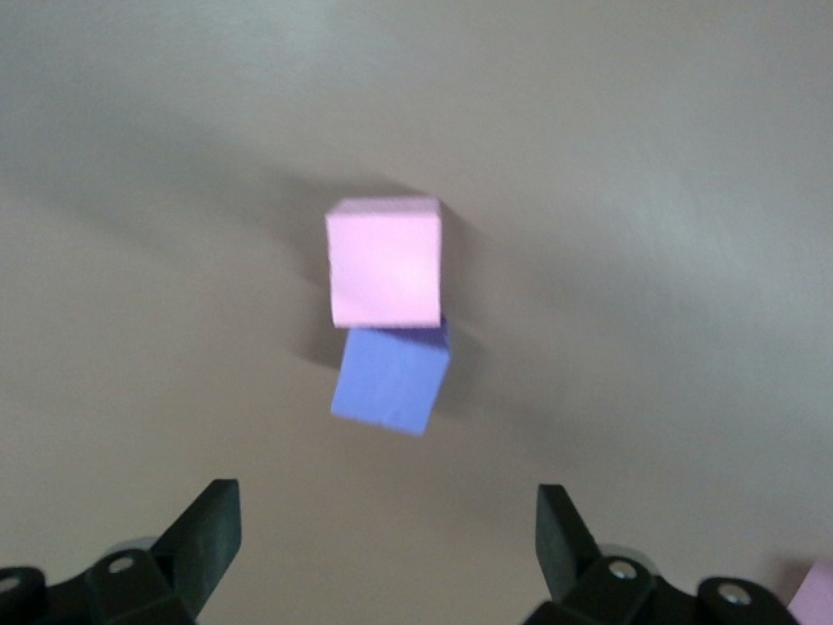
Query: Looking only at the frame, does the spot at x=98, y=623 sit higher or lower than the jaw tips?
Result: Lower
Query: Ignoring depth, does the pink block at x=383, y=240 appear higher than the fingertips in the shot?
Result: Yes
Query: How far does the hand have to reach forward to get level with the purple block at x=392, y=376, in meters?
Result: 0.134m
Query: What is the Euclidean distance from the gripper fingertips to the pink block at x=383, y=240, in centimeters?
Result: 14.6cm
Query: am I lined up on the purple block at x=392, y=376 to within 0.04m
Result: Yes
